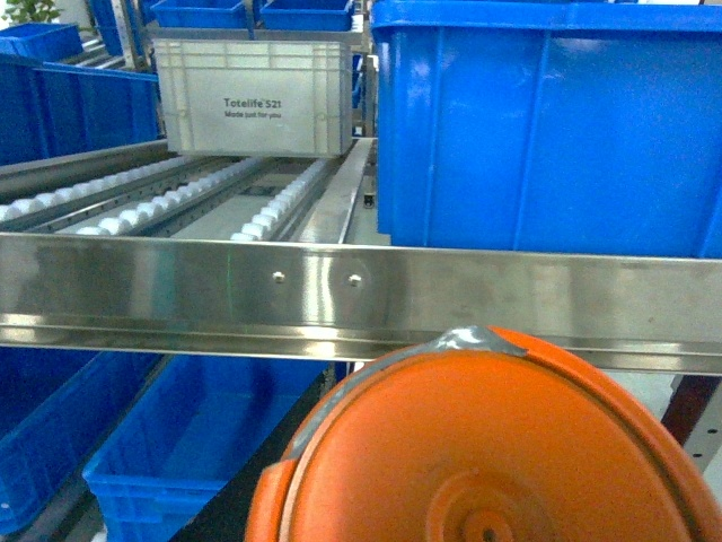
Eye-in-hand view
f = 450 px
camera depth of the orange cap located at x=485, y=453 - 9.9 centimeters.
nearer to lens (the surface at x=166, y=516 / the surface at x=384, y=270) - The surface at x=384, y=270.
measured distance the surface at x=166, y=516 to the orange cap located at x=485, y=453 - 68.0 centimeters.
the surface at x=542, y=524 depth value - 9.0 centimeters.
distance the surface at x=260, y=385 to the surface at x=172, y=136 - 57.1 centimeters.
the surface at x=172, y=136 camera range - 95.0 centimeters.
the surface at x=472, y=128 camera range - 30.1 centimeters.
